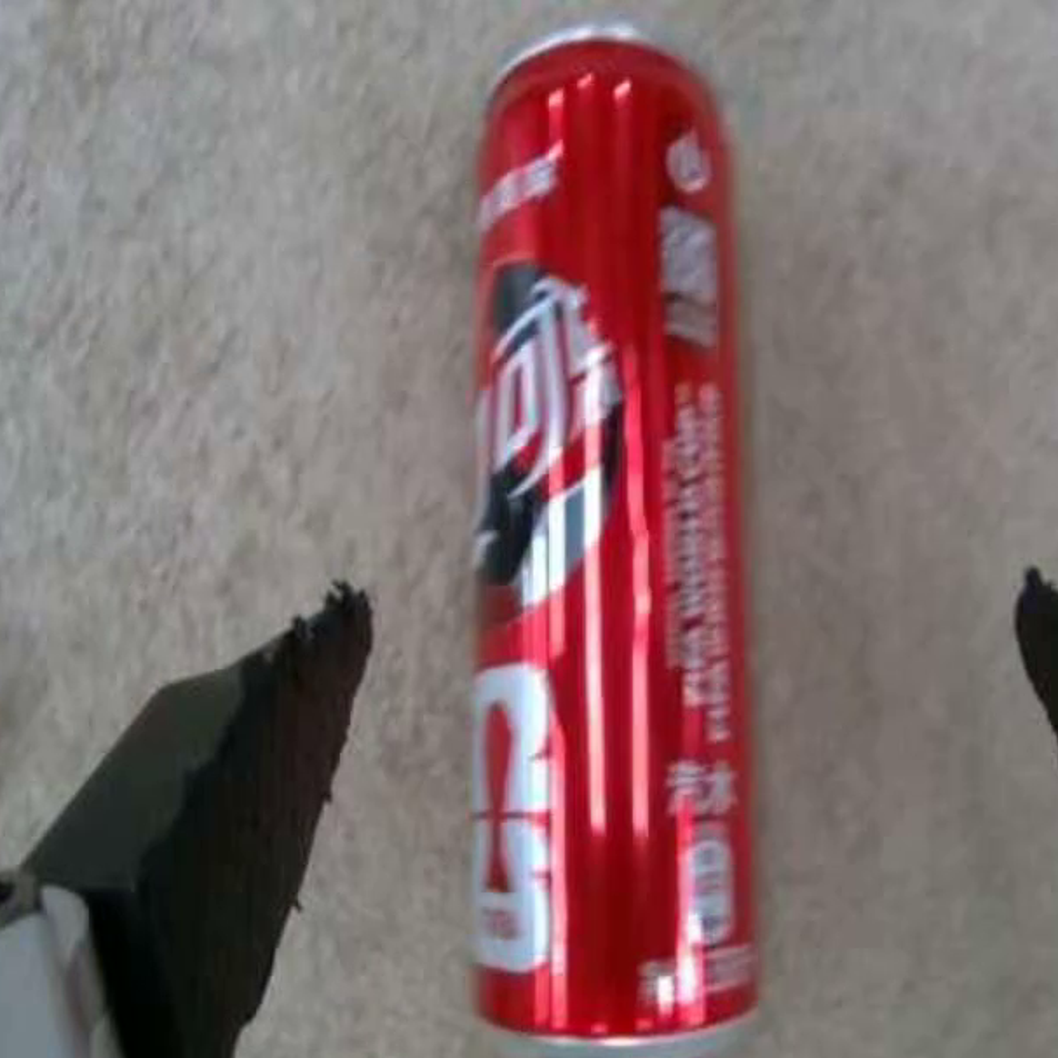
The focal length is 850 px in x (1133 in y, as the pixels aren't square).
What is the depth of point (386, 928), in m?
0.204
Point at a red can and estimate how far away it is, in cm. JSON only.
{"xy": [612, 539], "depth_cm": 15.6}
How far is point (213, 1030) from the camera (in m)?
0.082
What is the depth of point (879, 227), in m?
0.208
